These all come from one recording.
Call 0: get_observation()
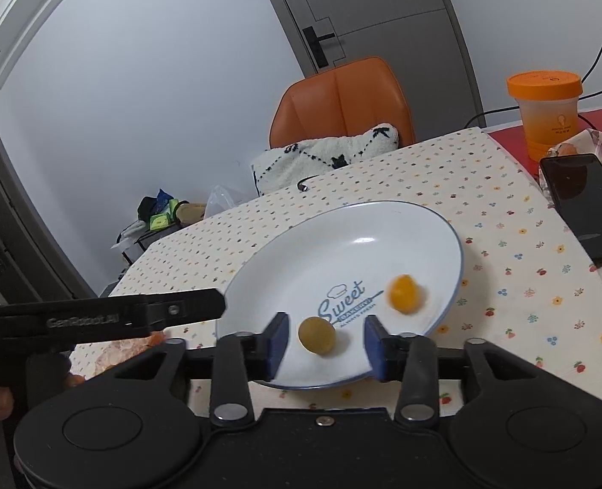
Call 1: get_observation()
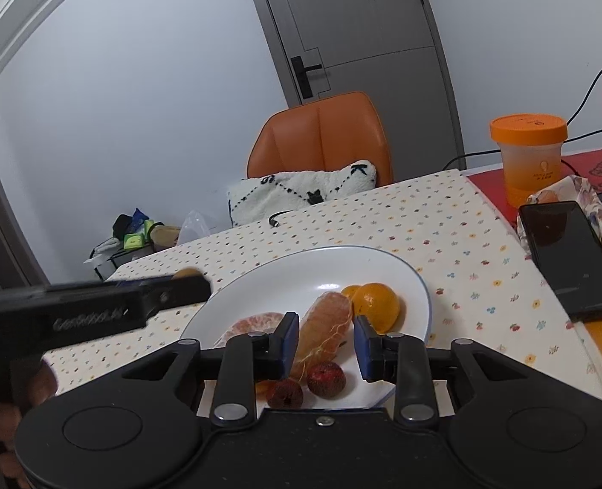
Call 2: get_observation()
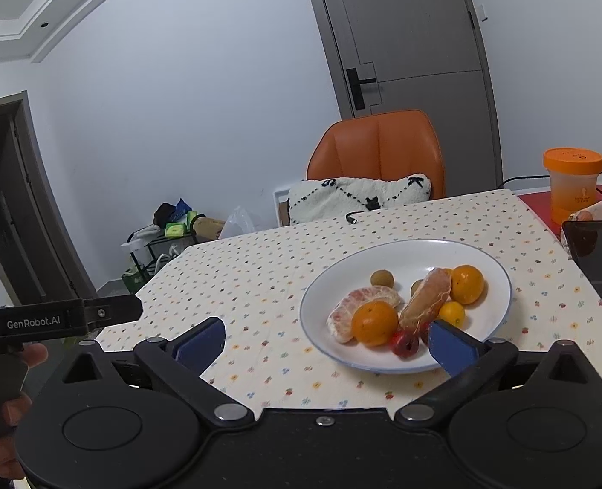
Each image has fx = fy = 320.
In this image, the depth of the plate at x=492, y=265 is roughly 280 millimetres.
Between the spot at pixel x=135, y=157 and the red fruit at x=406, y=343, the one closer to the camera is the red fruit at x=406, y=343.
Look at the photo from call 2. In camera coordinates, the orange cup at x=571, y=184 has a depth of 319 millimetres.
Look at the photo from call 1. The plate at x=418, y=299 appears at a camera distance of 214 millimetres.
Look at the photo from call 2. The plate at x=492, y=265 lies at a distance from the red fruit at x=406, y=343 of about 128 millimetres.
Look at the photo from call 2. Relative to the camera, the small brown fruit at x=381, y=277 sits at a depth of 346 millimetres.
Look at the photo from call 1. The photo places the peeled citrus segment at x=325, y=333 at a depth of 217 millimetres.
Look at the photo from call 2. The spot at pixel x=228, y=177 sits 1948 millimetres from the camera.
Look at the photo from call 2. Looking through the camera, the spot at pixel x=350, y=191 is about 951 millimetres away.
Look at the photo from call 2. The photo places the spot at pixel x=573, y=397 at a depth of 45 millimetres.
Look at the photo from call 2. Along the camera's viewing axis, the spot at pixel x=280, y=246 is 575 millimetres out.
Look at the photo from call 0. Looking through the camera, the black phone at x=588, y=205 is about 195 millimetres away.
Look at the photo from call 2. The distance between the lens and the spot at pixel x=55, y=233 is 2192 millimetres.
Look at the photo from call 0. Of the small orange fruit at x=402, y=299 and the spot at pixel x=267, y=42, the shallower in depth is the small orange fruit at x=402, y=299.
